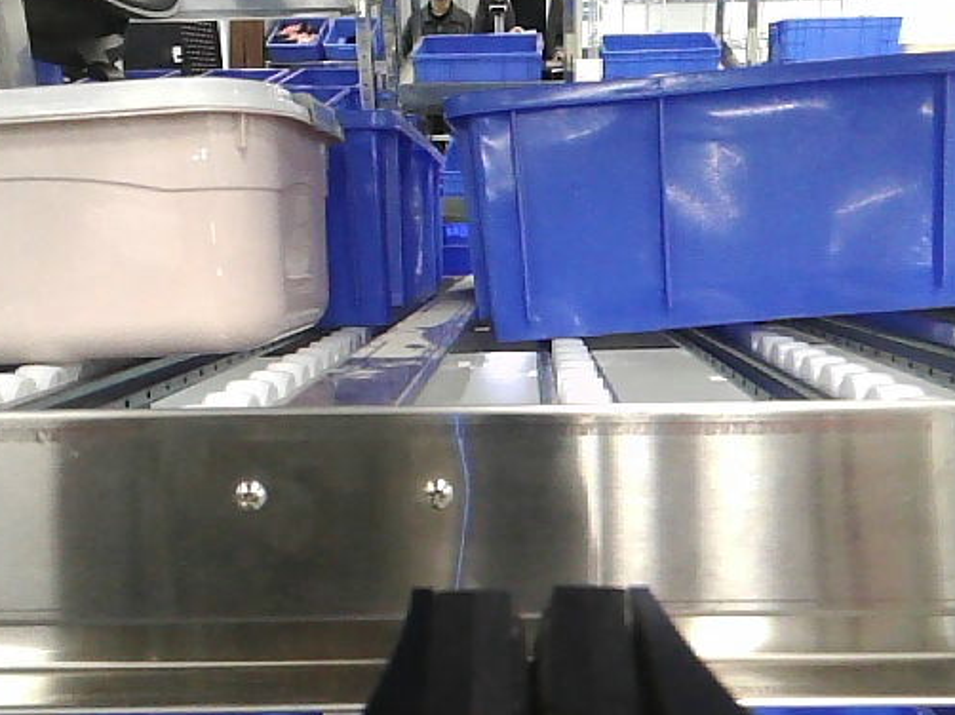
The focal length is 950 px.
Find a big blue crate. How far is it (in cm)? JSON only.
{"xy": [809, 179], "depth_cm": 62.8}
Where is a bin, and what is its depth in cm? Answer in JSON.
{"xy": [101, 217], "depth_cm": 50.6}
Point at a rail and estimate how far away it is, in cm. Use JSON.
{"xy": [674, 506], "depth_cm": 28.6}
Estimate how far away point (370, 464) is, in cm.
28.5
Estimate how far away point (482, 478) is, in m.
0.285
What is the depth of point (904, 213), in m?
0.634
